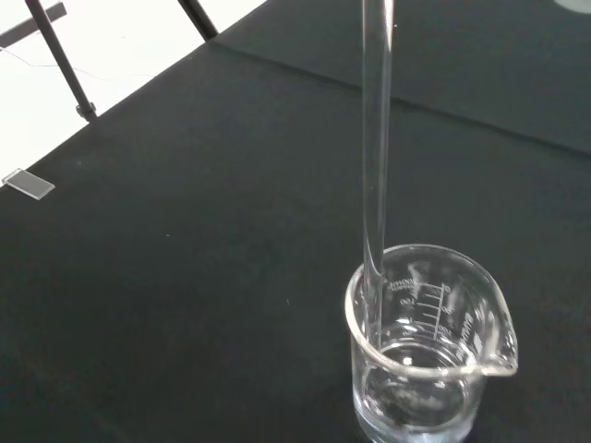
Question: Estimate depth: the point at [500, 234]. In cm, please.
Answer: 38.6 centimetres.

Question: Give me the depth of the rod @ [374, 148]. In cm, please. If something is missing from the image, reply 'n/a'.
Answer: 45.6 centimetres.

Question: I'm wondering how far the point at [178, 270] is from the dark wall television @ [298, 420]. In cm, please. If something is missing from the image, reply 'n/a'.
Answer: n/a

